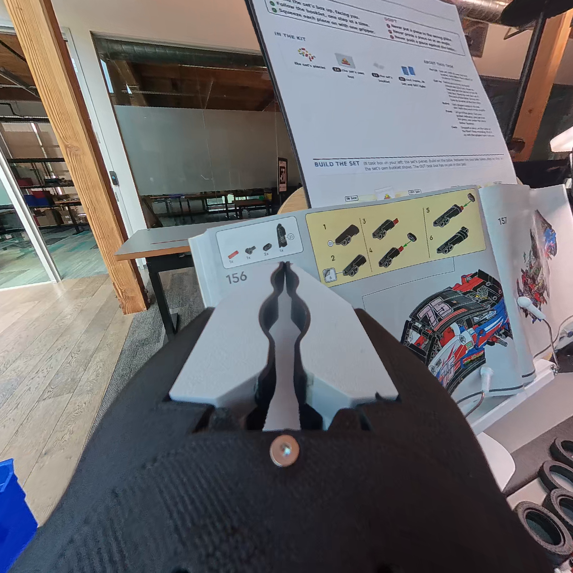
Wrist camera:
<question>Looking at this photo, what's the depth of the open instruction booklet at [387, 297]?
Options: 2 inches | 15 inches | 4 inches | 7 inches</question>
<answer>7 inches</answer>
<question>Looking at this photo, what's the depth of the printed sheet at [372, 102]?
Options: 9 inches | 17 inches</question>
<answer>9 inches</answer>
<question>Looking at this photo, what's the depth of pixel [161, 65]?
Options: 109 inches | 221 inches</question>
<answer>109 inches</answer>
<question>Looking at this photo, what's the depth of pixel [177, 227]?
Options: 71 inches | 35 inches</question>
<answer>71 inches</answer>
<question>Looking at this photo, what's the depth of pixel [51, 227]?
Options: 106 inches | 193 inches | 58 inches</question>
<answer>193 inches</answer>
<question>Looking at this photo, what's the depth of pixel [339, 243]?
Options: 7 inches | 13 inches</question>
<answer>7 inches</answer>
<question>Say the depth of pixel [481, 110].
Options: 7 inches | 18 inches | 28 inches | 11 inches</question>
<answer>11 inches</answer>
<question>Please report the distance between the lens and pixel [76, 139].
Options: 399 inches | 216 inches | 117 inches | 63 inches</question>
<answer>63 inches</answer>
